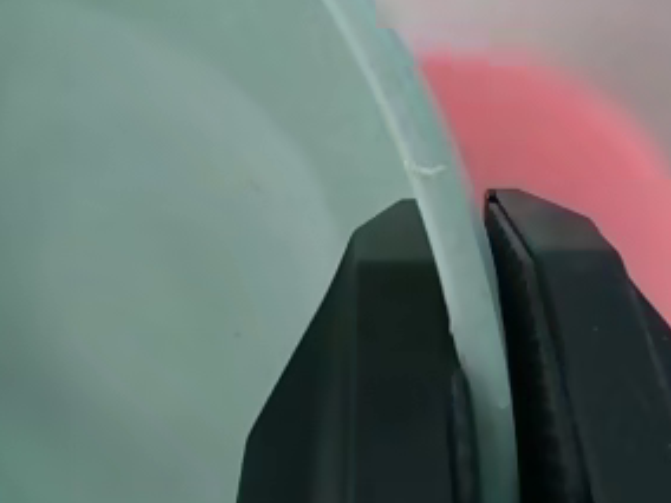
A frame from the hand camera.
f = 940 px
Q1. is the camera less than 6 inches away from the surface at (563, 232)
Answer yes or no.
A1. Yes

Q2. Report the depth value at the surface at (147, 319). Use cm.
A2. Roughly 12.8 centimeters

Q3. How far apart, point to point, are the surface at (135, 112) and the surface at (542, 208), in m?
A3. Roughly 0.059 meters

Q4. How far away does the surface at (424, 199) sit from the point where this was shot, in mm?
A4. Roughly 68 millimeters

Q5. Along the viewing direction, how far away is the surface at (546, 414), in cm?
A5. Roughly 6.4 centimeters

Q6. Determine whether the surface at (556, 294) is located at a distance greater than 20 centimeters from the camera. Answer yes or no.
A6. No

